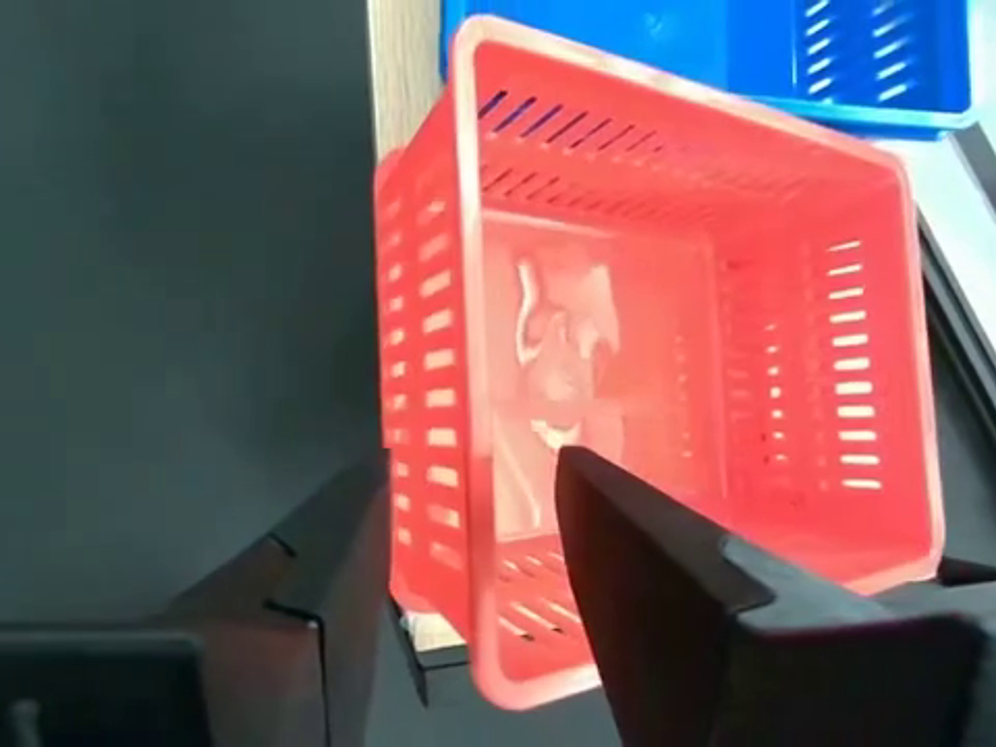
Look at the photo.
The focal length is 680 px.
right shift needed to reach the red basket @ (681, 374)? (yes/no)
yes
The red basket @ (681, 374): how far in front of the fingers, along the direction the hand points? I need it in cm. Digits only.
13.4
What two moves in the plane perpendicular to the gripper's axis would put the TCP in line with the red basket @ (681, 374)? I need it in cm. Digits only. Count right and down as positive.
(8.2, 3.1)
